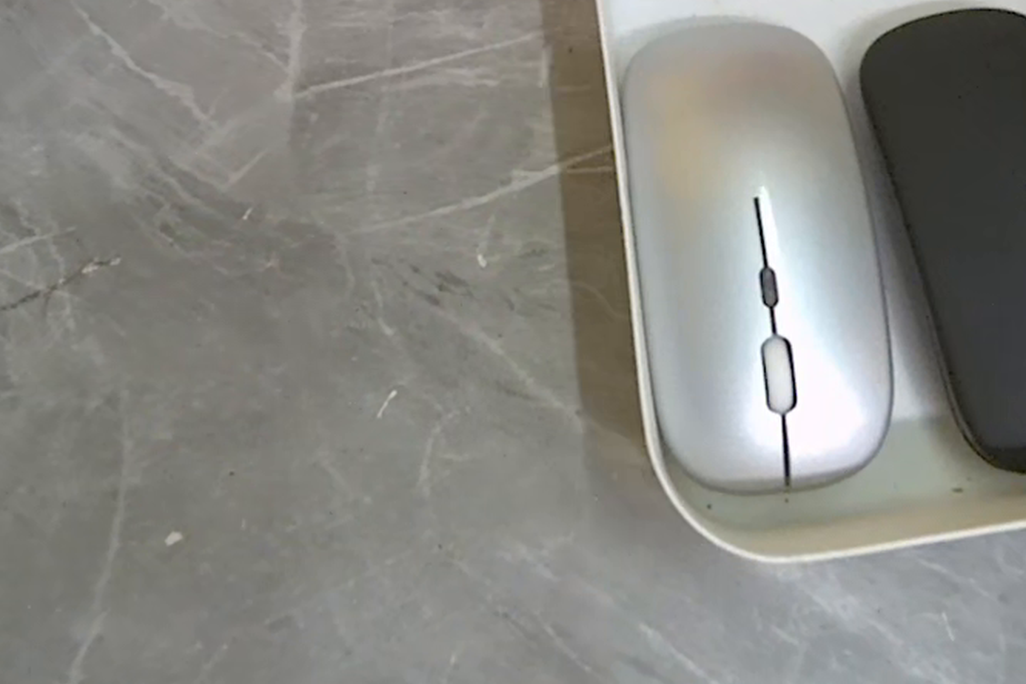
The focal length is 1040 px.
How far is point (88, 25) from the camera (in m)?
0.271
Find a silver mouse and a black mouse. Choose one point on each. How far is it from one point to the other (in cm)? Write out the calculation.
Silver mouse: at (743, 162), depth ≈ 24.6 cm
Black mouse: at (999, 154), depth ≈ 25.1 cm
Gap in the image plane ≈ 6.3 cm
Depth gap = 25.1 − 24.6 = 0.5 cm
Distance = √(gap in the image plane² + depth gap²) = √(6.3² + 0.5²) = 6.3 cm
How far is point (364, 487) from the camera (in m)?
0.241
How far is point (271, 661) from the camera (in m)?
0.229
